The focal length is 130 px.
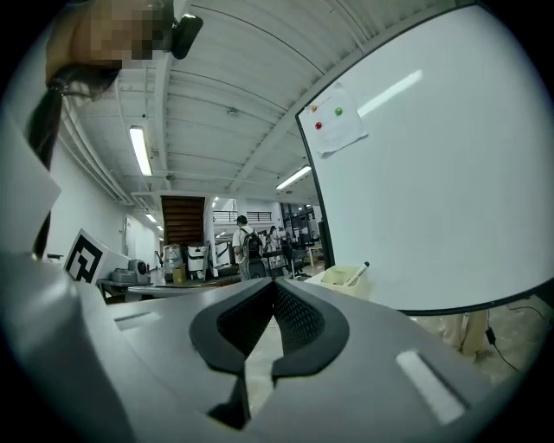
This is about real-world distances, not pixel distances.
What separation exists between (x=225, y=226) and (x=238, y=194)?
101.5cm

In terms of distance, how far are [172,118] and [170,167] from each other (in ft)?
4.06

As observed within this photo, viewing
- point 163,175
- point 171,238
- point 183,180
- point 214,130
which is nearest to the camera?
point 214,130

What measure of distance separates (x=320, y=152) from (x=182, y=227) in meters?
4.56

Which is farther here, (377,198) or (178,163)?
(178,163)

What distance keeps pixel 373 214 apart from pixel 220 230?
12.655 ft

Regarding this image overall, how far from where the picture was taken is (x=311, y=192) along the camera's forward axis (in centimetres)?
414.1

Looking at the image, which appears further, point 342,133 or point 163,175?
point 163,175

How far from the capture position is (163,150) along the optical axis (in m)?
1.48

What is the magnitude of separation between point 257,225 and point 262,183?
1188 mm

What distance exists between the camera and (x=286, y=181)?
3.12 meters

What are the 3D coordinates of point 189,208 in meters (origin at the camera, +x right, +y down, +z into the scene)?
(-2.707, -0.310, 3.554)

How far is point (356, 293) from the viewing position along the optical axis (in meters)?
0.28

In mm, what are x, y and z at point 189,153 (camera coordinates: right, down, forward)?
(-1608, -1193, 1966)

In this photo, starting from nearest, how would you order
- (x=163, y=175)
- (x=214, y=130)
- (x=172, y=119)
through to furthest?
(x=172, y=119) → (x=214, y=130) → (x=163, y=175)

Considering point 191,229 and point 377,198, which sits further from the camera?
point 191,229

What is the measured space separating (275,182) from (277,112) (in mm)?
2068

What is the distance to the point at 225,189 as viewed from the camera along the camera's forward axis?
3.48 meters

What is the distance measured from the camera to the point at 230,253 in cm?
321.3

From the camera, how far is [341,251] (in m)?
0.41

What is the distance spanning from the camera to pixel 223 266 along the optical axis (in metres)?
3.06

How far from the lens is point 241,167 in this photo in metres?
2.77

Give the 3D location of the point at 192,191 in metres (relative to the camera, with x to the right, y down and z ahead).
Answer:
(-2.205, -0.712, 3.010)
